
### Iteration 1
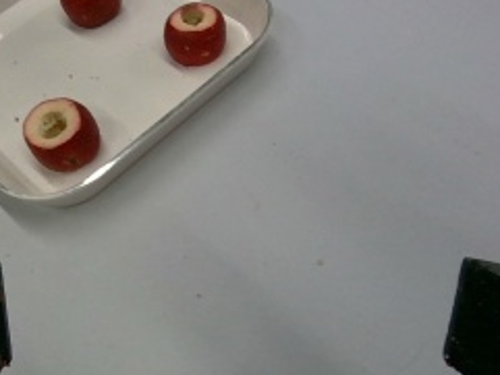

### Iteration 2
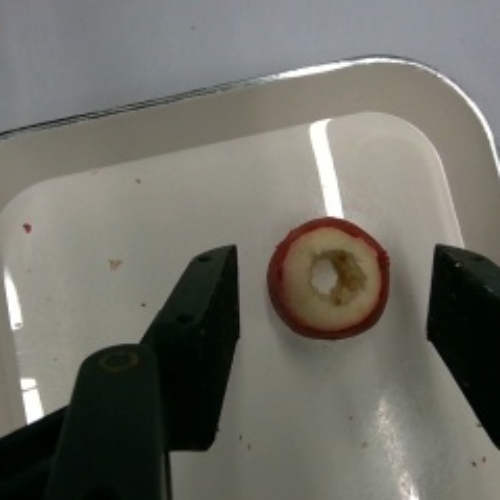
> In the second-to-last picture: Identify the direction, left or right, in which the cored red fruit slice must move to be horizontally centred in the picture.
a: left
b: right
b
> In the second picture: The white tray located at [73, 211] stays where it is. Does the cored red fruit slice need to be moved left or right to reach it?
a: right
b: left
b
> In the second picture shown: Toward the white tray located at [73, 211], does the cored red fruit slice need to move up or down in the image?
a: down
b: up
b
